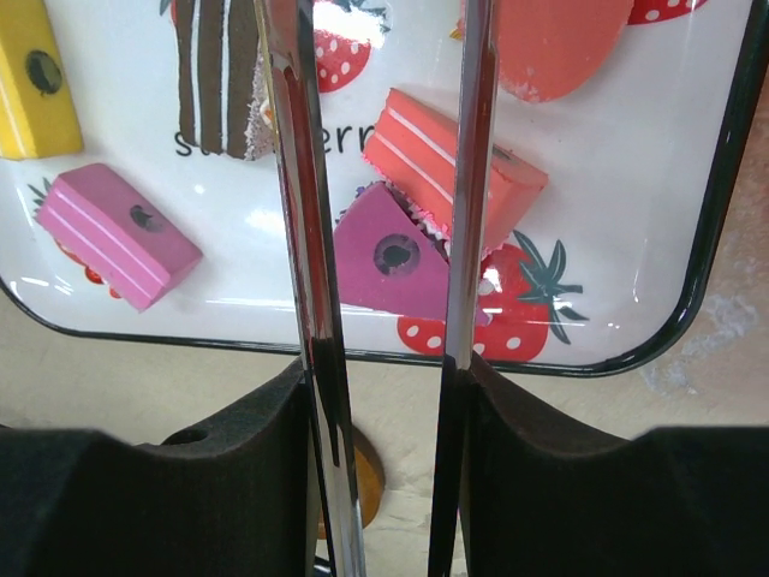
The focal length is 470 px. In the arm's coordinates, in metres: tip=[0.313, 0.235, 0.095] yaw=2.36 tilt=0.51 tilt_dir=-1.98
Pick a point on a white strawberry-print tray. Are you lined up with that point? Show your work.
White strawberry-print tray: pixel (591, 287)
Going straight down, the gripper lands at: (409, 294)
Offset right in the picture ≈ 0.076 m
Offset up in the picture ≈ -0.008 m
Picture right, in the arm's axes = (cos(yaw), sin(yaw)) = (cos(2.36), sin(2.36)) = (-0.710, 0.704)
Picture up, in the arm's axes = (-sin(yaw), cos(yaw)) = (-0.704, -0.710)
Move = offset right * picture right + offset up * picture up = 0.076 * (-0.710, 0.704) + (-0.008) * (-0.704, -0.710) = (-0.048, 0.059) m
Goal = tip + move = (0.313, 0.235) + (-0.048, 0.059) = (0.265, 0.294) m
Distance to move = sqrt((-0.048)^2 + 0.059^2) = 0.076 m
Lined up (within 0.02 m)? 0.076 >= 0.02, so no
